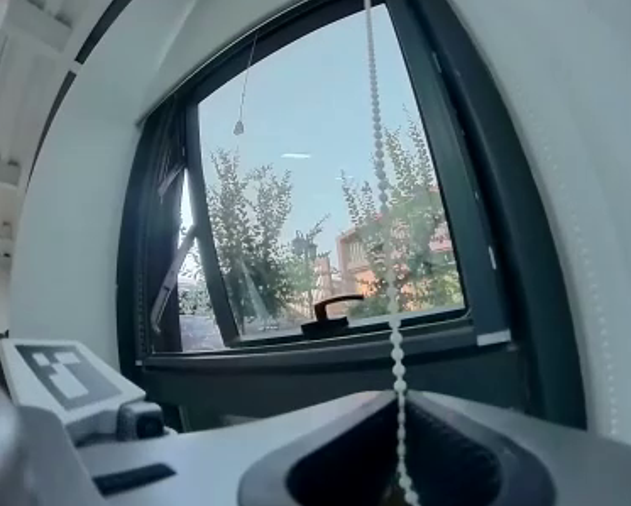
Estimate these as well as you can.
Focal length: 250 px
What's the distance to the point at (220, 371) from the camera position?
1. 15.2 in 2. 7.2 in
1
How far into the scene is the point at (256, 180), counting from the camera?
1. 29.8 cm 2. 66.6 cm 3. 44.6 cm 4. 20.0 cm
2
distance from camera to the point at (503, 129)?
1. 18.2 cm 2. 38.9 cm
1
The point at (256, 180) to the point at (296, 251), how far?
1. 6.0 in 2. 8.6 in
2
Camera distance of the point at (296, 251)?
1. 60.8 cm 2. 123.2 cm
1
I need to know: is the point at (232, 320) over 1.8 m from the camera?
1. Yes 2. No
2
